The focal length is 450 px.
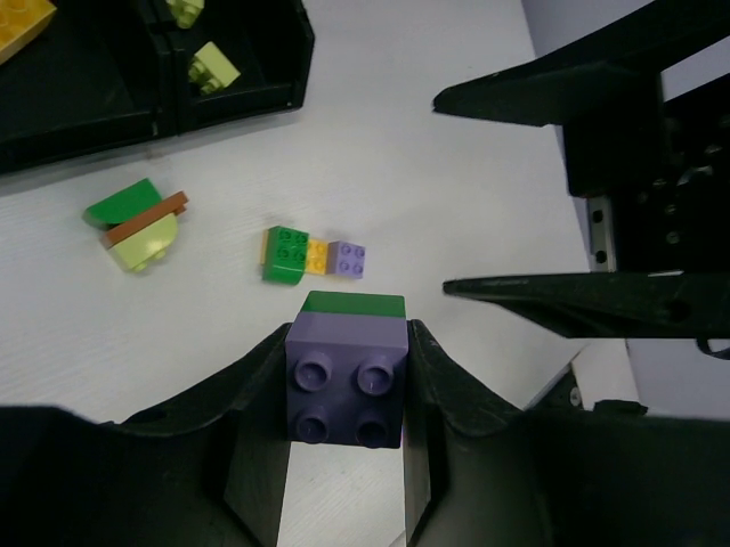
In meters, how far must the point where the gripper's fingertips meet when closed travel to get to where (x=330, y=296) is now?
0.01

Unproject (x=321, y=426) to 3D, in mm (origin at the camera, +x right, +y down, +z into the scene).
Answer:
(-10, 39, 118)

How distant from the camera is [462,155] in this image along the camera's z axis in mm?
571

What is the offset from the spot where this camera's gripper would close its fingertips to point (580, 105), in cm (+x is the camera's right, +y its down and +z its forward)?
(10.3, -9.5, 4.8)

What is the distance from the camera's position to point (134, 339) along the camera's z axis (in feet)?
1.09

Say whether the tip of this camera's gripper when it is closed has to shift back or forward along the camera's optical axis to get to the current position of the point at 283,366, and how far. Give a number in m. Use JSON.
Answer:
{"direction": "back", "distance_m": 0.032}

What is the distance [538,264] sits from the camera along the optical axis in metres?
0.66

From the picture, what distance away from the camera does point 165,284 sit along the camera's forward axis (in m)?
0.35

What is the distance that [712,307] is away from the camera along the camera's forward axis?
0.476ft

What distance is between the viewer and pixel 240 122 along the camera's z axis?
0.39 meters

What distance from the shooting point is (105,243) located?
325 millimetres

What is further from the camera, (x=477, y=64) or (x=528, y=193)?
(x=528, y=193)

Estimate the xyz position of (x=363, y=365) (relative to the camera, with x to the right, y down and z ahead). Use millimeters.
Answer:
(1, 21, 111)

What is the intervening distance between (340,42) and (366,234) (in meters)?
0.20

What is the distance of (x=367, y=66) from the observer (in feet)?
1.59

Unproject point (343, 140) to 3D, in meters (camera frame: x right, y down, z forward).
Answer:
(-0.017, -0.144, 0.460)

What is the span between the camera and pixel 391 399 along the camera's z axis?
4.52 inches

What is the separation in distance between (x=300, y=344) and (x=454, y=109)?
5.18 inches

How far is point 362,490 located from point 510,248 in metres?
0.37

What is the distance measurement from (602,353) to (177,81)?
76.4 centimetres

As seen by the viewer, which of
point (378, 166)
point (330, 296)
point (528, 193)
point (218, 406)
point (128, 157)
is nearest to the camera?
point (218, 406)

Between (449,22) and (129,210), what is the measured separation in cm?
47.7

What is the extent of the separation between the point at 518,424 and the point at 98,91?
0.39 m

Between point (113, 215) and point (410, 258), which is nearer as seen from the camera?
point (113, 215)

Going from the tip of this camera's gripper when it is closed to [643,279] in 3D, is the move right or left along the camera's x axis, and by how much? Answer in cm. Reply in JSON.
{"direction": "right", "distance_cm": 10.5}

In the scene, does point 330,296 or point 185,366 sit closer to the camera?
point 330,296

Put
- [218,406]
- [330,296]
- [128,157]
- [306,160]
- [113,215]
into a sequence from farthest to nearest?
1. [306,160]
2. [128,157]
3. [113,215]
4. [330,296]
5. [218,406]
